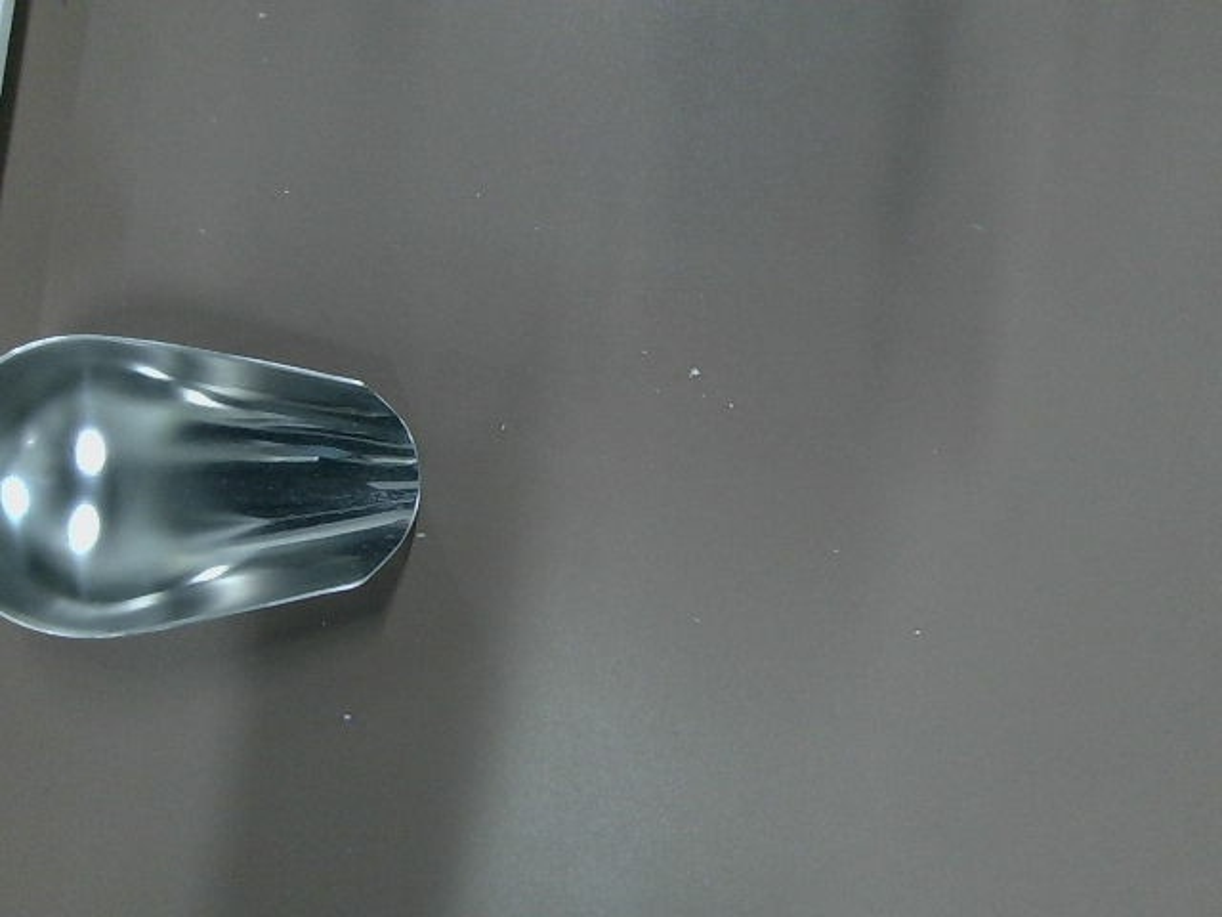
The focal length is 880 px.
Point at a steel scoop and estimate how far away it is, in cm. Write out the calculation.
Pixel: (184, 486)
Edges: (210, 352), (210, 618)
Size in pixels = 618 - 352 = 266 px
Real size ≈ 9.1 cm
Distance = focal length × real size / size in pixels = 880 × 9.1 / 266 = 30.1 cm
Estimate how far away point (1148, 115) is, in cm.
30.6
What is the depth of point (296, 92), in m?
0.319
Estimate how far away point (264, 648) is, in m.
0.324
